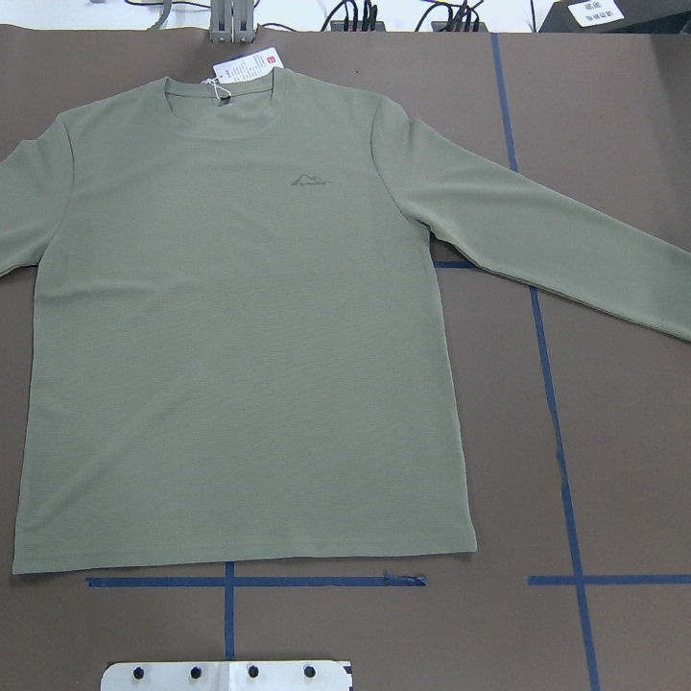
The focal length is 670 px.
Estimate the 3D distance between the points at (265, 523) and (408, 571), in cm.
17.1
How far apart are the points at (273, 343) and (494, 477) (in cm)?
31.3
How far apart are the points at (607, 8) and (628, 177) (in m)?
0.359
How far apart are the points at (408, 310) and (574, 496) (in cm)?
29.8
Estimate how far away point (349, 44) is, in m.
1.035
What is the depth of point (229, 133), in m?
0.972
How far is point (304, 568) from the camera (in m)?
0.765
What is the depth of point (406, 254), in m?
0.903
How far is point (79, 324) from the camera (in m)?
0.864
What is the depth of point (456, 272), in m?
0.897
